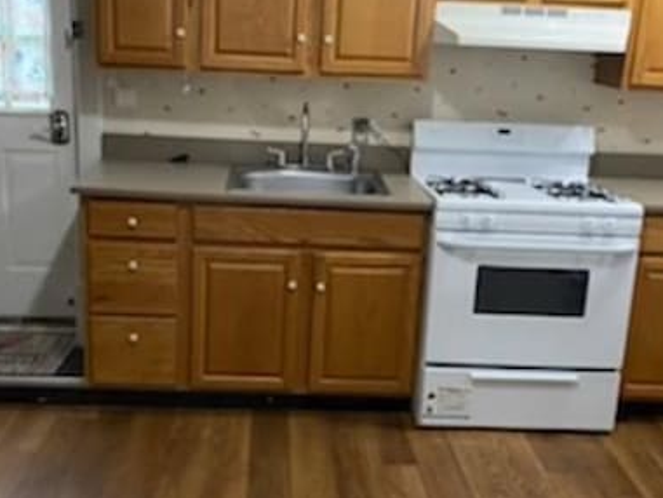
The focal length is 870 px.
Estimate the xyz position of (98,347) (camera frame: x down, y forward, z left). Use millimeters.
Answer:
(398, 3493, 946)

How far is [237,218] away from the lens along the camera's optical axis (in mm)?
3396

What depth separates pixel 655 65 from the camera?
12.0 ft

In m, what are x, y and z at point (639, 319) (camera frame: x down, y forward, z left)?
(0.29, 3.60, -1.25)

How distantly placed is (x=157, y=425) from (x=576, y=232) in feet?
5.98

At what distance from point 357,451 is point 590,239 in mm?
1223

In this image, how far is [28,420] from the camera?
346 cm

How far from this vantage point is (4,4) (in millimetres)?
3871

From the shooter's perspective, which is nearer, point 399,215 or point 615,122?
point 399,215

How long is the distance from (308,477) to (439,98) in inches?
72.4

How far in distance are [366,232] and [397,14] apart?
0.90 m

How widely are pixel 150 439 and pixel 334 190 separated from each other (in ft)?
4.36

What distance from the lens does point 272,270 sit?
346 cm

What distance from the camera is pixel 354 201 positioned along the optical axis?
3.41 m

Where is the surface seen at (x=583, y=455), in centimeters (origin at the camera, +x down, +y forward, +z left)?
(81, 345, -99)

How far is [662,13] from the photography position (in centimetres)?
361

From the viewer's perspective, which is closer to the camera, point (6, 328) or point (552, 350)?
point (552, 350)

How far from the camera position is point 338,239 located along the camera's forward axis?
136 inches

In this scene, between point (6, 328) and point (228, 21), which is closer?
point (228, 21)

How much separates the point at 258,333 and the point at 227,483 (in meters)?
0.67

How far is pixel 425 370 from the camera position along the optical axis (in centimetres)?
350
